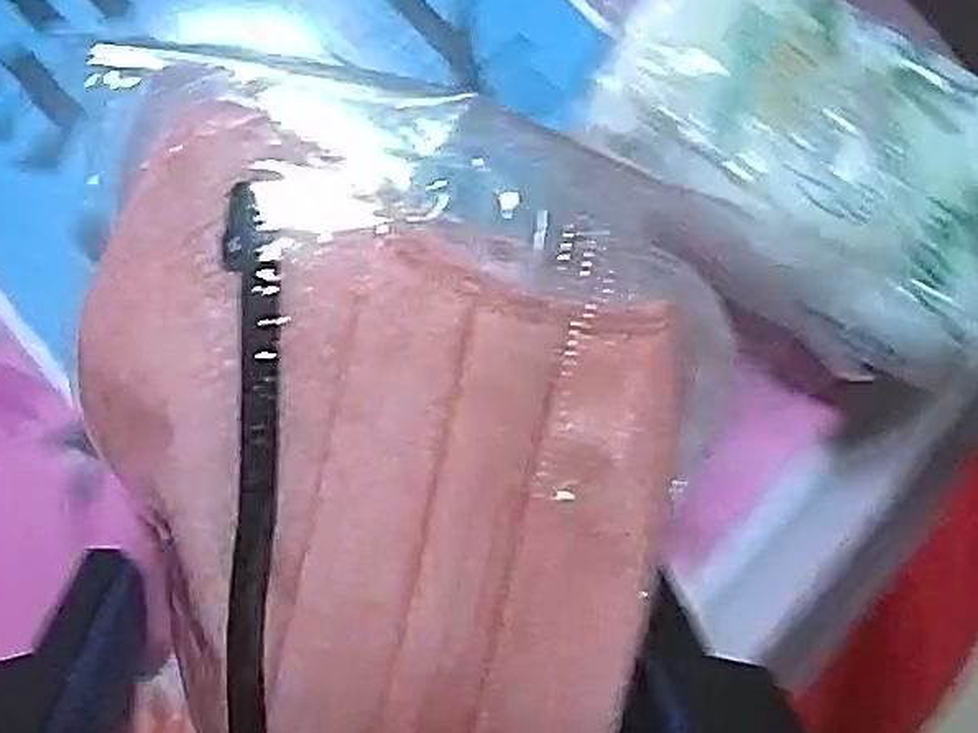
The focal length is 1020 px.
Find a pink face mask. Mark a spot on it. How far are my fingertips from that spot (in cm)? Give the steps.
Where the fingertips would meet: at (380, 574), depth ~ 13.1 cm
Pink face mask: at (403, 457), depth ~ 9.5 cm
Forward = object depth - fingertip depth = 9.5 - 13.1 = -3.6 cm
Right of the fingertips ~ 0.2 cm
Down from the fingertips ~ -2.1 cm
Distance = sqrt(forward**2 + right**2 + down**2) = sqrt((-3.6)**2 + 0.2**2 + (-2.1)**2) = 4.2 cm
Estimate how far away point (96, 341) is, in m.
0.106
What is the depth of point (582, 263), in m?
0.101
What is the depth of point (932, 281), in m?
0.146
